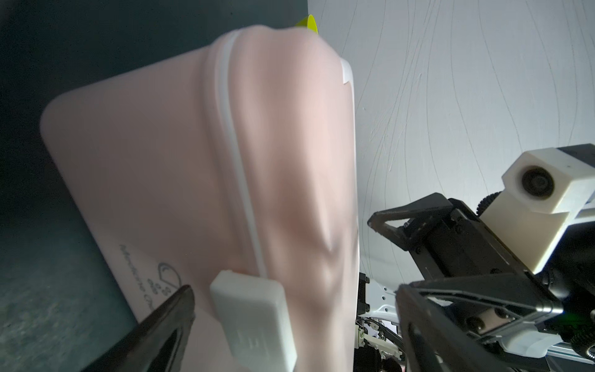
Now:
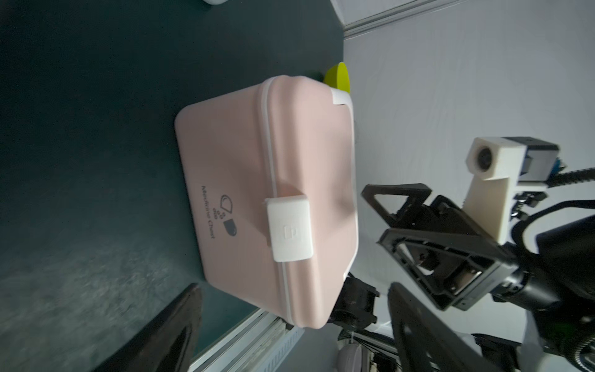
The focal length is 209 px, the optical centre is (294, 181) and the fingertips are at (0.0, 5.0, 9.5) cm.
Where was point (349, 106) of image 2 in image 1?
[351, 83]
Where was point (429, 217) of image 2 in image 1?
[442, 230]
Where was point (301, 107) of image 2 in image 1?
[312, 106]
